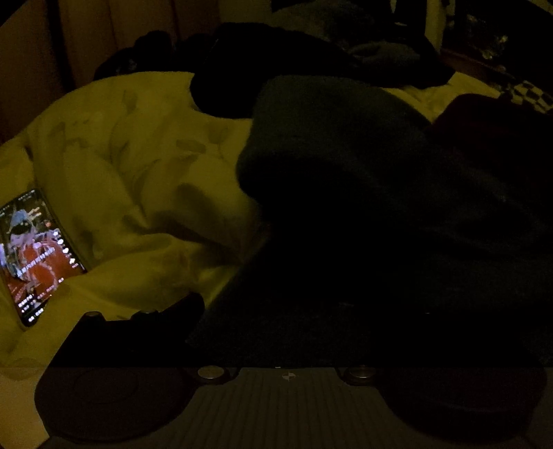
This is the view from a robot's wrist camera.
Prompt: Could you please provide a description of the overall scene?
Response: The photo shows a dimly lit area in which dark garments or fabrics lie heaped on rumpled yellow cloth. A device with a lit, colorful screen rests at the left side. Dark gripper parts are visible along the bottom edge.

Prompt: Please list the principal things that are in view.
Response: Dark fabrics, yellow cloth, a lit phone, gripper parts

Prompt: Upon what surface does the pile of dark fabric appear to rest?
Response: Rumpled yellow cloth

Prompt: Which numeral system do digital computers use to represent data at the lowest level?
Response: Binary

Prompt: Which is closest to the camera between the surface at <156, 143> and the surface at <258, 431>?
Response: That would be the surface at <258, 431>.

